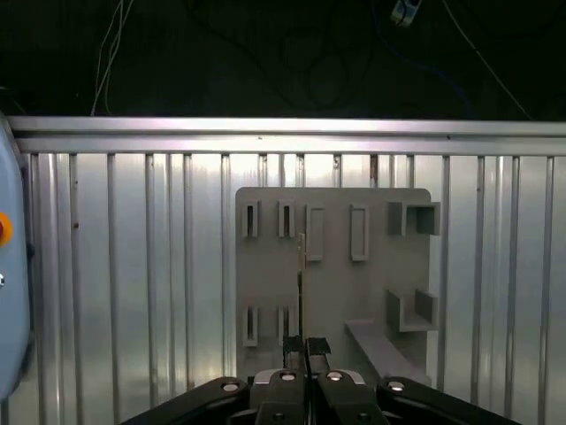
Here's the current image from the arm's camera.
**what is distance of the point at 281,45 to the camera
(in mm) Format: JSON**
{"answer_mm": 1169}

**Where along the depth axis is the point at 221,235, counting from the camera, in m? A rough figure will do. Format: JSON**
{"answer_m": 0.37}

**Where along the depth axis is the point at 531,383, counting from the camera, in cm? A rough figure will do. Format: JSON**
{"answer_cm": 39}

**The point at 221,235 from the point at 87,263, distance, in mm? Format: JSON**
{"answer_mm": 146}

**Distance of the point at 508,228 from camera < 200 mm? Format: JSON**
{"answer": false}

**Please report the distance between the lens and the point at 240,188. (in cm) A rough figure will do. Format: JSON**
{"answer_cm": 37}

